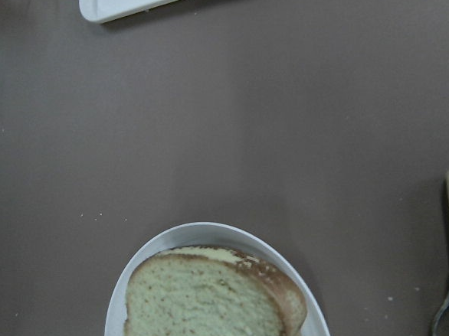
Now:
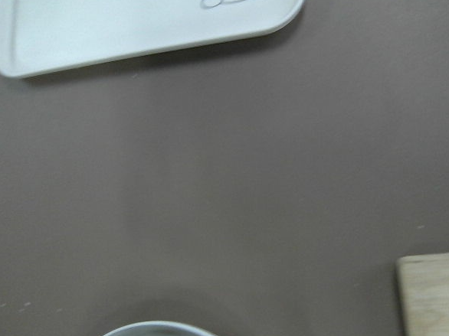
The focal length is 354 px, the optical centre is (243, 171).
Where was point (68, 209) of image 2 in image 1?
[135, 135]
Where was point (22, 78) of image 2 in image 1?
[102, 23]
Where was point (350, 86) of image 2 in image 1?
[405, 1]
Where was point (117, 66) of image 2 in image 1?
[182, 5]
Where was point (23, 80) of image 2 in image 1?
[103, 26]
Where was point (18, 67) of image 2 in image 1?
[99, 14]
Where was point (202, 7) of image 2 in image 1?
out of view
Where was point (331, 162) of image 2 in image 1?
[381, 79]
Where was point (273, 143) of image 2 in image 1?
[323, 64]
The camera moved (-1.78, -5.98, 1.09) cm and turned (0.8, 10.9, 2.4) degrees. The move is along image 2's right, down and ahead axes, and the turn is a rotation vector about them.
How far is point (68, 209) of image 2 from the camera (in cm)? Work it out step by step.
In image 1: (135, 135)
Lens distortion: small
Corrected for the turn = (135, 135) rotated by (-0.8, -10.9, -2.4) degrees = (55, 144)
Shift in y = 144 − 209 = -65 px
Pixels from centre = 144 − 171 = -27 px
Depth = (focal length × move down − pixels from centre × move ahead) ÷ shift = (354 × (-5.98) − (-27) × 1.09) ÷ (-65) = (-2116.92 − (-29.43)) ÷ (-65) = -2087.49 ÷ (-65) = 32.1 cm
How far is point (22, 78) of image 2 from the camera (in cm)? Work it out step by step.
In image 1: (102, 23)
Lens distortion: small
Corrected for the turn = (102, 23) rotated by (-0.8, -10.9, -2.4) degrees = (11, 22)
Shift in y = 22 − 78 = -56 px
Pixels from centre = 22 − 171 = -149 px
Depth = (focal length × move down − pixels from centre × move ahead) ÷ shift = (354 × (-5.98) − (-149) × 1.09) ÷ (-56) = (-2116.92 − (-162.41)) ÷ (-56) = -1954.51 ÷ (-56) = 34.9 cm
